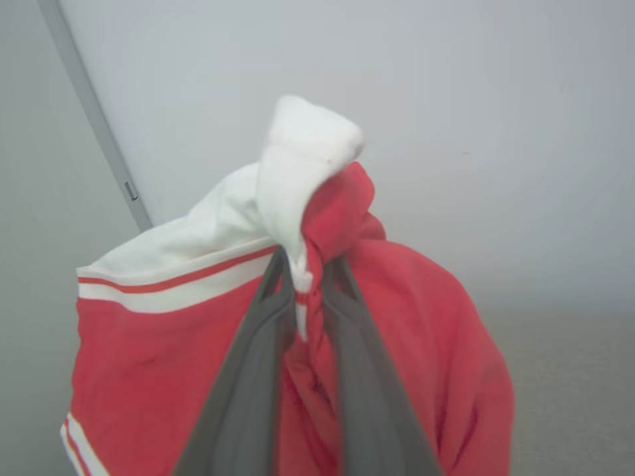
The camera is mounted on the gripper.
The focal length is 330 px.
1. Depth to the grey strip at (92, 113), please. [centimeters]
46.7 cm
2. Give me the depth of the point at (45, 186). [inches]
17.1 in
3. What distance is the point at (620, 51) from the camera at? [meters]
0.344 m
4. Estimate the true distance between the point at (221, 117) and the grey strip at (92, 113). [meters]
0.187 m
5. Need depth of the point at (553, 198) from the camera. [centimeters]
45.3 cm
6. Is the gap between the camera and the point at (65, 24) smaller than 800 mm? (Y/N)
Y
